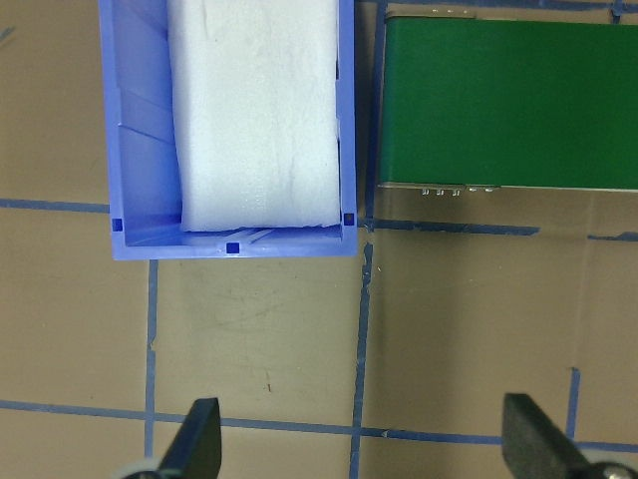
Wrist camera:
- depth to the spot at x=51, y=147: 52cm
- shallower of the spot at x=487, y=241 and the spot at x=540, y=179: the spot at x=540, y=179
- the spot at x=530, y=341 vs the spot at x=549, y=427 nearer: the spot at x=549, y=427
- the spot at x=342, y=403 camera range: 53cm
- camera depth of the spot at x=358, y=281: 52cm
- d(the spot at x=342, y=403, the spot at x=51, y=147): 44cm
